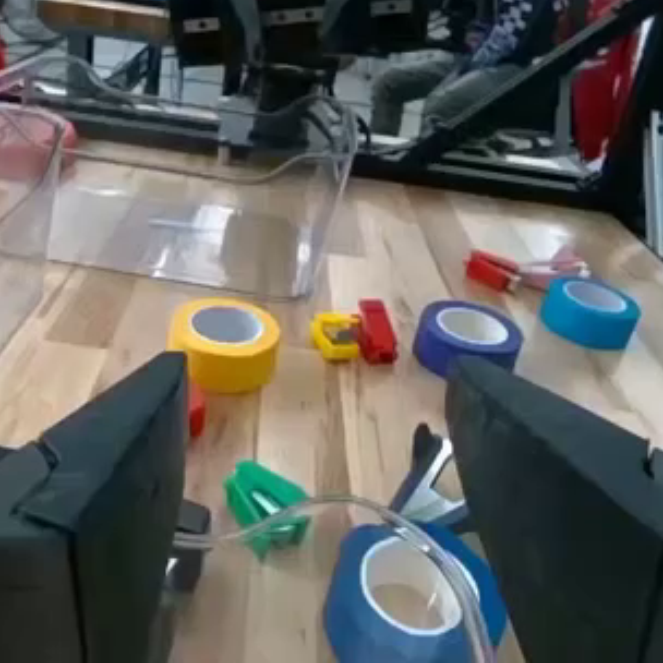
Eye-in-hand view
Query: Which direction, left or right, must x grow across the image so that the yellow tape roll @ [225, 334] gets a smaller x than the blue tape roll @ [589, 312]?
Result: right
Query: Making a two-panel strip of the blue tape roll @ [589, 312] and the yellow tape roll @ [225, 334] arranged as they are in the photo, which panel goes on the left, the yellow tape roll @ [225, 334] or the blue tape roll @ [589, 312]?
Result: the yellow tape roll
